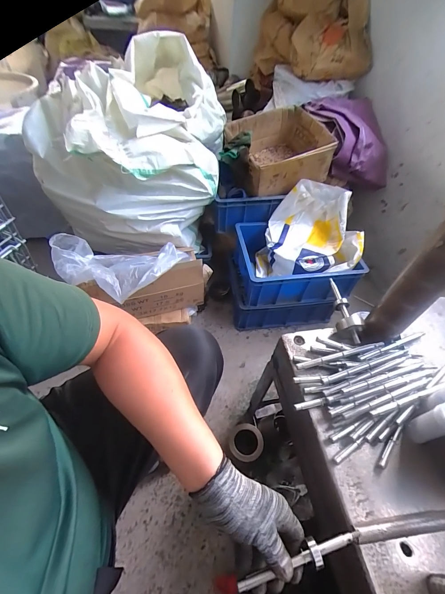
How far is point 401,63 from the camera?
1.046 meters

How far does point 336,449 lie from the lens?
1.472ft

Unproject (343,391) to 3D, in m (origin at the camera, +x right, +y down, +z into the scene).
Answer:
(0.200, 0.156, 0.471)

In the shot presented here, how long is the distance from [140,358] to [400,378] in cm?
42.6

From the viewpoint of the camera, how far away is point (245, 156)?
36.33 inches

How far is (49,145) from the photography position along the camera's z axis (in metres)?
0.819

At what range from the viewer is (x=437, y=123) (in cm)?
101.5

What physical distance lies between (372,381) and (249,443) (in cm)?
38.1

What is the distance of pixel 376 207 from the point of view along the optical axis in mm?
1279

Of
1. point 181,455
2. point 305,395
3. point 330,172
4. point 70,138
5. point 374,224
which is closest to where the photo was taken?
point 181,455

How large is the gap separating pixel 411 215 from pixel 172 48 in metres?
1.065

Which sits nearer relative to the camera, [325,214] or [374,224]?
[325,214]

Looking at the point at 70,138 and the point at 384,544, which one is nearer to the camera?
the point at 384,544

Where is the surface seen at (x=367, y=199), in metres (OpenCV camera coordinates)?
(0.661, -0.446, 1.305)

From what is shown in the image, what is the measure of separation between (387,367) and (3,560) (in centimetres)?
53.4

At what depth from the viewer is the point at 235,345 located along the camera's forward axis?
41.44 inches

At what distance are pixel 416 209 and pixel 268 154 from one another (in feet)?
2.039

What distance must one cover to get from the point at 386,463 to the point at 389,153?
1208 mm

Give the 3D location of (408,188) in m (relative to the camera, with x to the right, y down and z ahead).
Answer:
(0.748, -0.437, 1.149)

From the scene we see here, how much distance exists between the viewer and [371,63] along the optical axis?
1149mm

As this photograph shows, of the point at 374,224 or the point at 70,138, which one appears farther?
the point at 374,224

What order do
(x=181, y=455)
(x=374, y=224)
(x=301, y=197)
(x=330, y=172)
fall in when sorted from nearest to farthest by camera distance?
(x=181, y=455)
(x=301, y=197)
(x=330, y=172)
(x=374, y=224)

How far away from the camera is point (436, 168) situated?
1.027m
